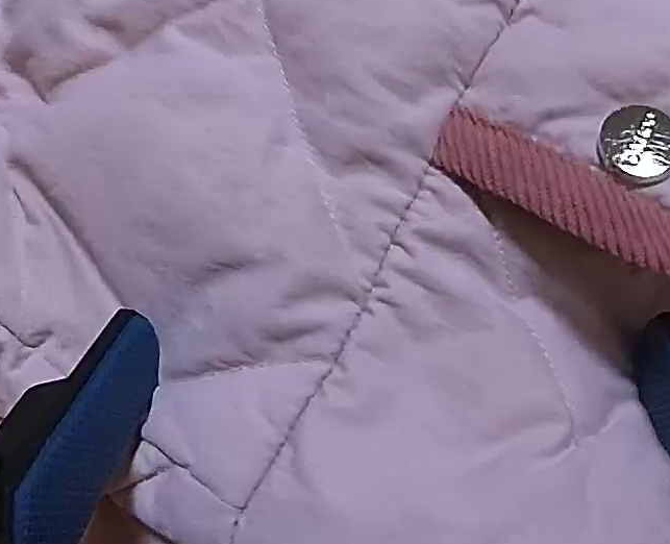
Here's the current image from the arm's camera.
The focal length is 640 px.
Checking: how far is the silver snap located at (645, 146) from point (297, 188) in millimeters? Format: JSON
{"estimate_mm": 58}

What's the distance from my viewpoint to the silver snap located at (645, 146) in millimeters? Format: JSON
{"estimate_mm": 94}

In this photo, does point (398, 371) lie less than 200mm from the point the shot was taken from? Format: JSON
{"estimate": true}

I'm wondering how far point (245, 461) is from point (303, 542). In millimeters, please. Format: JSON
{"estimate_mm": 15}

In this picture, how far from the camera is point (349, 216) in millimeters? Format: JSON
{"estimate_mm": 103}

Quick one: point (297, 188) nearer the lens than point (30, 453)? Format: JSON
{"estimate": false}

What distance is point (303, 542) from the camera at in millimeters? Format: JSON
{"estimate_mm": 88}

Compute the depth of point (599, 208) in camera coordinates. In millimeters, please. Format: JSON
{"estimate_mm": 94}

